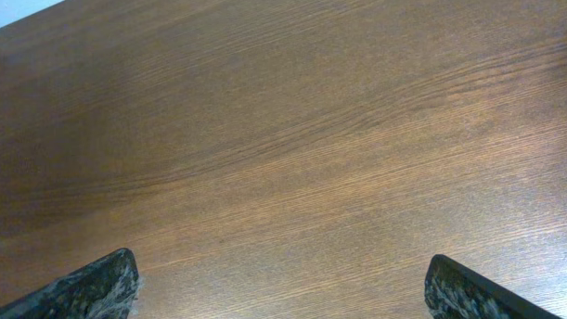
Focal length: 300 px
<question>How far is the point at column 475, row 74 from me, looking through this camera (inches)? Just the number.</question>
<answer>14.3</answer>
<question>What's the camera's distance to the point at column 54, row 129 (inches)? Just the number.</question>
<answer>19.8</answer>
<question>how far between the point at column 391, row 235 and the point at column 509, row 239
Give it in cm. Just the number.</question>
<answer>12.2</answer>
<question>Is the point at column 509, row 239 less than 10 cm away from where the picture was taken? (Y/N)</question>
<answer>N</answer>
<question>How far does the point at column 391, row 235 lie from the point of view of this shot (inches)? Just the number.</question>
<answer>13.5</answer>
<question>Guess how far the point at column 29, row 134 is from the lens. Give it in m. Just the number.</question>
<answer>0.513</answer>
